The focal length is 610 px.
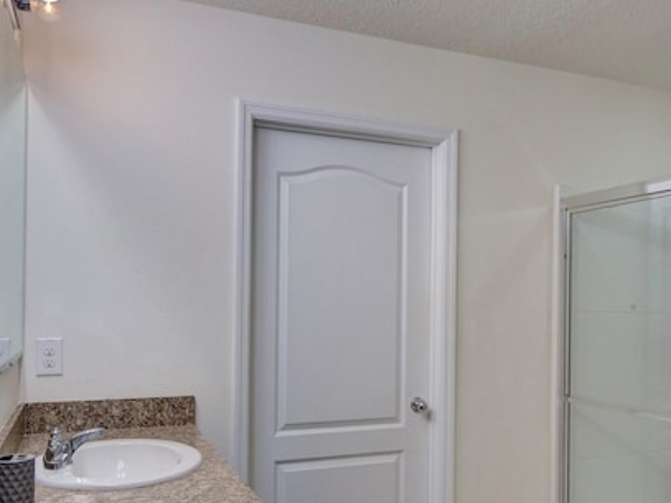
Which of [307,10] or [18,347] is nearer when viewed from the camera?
[18,347]

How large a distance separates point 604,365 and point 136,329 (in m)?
1.91

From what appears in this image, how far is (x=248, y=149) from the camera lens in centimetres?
225

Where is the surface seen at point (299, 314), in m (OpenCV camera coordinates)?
(-0.14, 0.25, 2.36)

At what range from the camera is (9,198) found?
165cm

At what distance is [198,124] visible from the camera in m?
2.22

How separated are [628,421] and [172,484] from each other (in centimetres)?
195

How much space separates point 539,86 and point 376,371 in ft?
4.80

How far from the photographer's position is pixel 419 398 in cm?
249

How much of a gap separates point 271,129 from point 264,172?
164 millimetres

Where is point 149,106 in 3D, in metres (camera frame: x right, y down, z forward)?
(-0.63, -0.49, 2.16)

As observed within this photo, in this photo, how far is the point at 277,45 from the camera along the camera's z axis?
236 centimetres

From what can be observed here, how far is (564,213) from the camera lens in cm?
271

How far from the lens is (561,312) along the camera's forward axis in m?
2.68

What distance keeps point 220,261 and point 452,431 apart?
1.17m

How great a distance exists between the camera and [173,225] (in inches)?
84.8

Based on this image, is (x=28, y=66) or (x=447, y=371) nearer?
(x=28, y=66)

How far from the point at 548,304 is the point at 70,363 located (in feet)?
6.41

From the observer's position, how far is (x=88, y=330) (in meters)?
2.02

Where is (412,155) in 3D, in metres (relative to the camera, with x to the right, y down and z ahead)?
(0.32, -0.39, 2.58)

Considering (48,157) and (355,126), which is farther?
(355,126)
